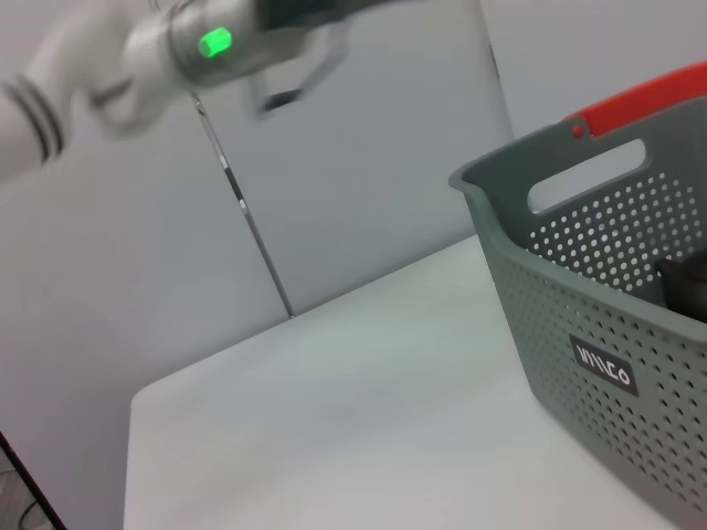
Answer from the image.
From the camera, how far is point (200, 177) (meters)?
about 0.805m
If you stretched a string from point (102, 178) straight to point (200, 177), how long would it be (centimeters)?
about 10.9cm
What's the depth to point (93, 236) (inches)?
about 31.3in
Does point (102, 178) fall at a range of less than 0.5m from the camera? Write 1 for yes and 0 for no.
0
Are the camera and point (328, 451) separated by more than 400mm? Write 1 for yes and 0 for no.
1
